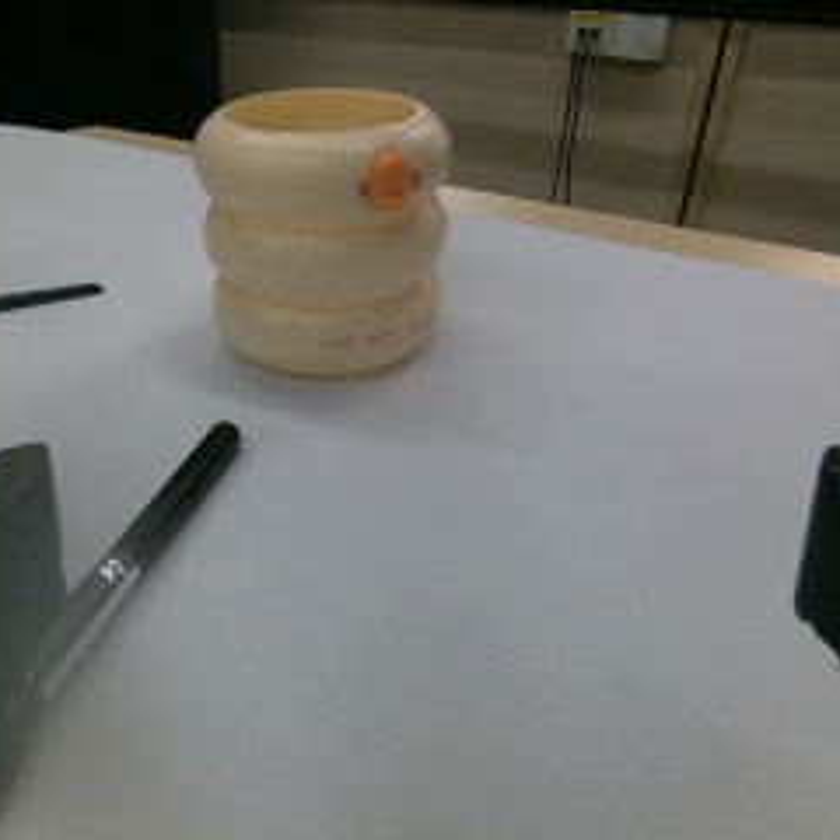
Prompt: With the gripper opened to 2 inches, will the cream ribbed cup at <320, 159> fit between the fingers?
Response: no

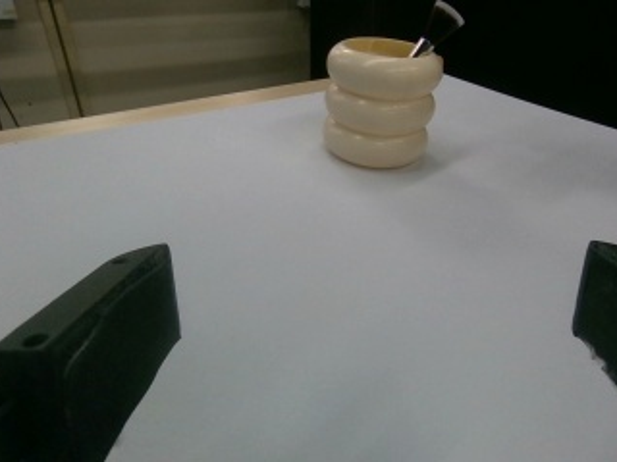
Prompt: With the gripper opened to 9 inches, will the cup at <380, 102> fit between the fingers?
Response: yes

